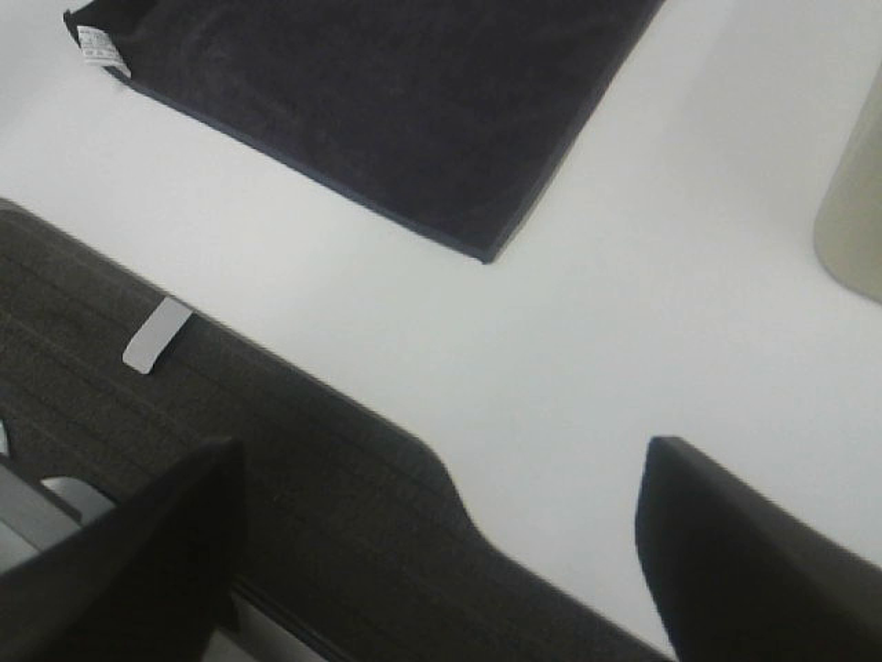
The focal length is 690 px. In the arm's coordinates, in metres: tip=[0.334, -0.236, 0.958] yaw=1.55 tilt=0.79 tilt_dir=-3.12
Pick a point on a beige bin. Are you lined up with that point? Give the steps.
Beige bin: pixel (855, 207)
Spot straight below the gripper: (455, 604)
Gap right in the image ≈ 0.189 m
Gap up in the image ≈ 0.153 m
Image right, in the arm's axes = (cos(yaw), sin(yaw)) = (cos(1.55), sin(1.55)) = (0.021, 1.000)
Image up, in the arm's axes = (-sin(yaw), cos(yaw)) = (-1.000, 0.021)
Move = gap right × image right + gap up × image up = 0.189 × (0.021, 1.000) + 0.153 × (-1.000, 0.021) = (-0.149, 0.192) m
New position = tip + move = (0.334, -0.236) + (-0.149, 0.192) = (0.185, -0.044) m
Length of the move = √((-0.149)² + 0.192²) = 0.243 m
Lined up (within 0.02 m)? 0.243 ≥ 0.02, so no
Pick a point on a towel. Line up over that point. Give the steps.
Towel: pixel (374, 97)
Spot straight below the gripper: (455, 604)
Gap right in the image ≈ -0.046 m
Gap up in the image ≈ 0.276 m
Image right, in the arm's axes = (cos(yaw), sin(yaw)) = (cos(1.55), sin(1.55)) = (0.021, 1.000)
Image up, in the arm's axes = (-sin(yaw), cos(yaw)) = (-1.000, 0.021)
Move = gap right × image right + gap up × image up = -0.046 × (0.021, 1.000) + 0.276 × (-1.000, 0.021) = (-0.277, -0.040) m
New position = tip + move = (0.334, -0.236) + (-0.277, -0.040) = (0.057, -0.276) m
Length of the move = √((-0.277)² + (-0.040)²) = 0.280 m
Lined up to begin with (within 0.02 m)? 0.280 ≥ 0.02, so no
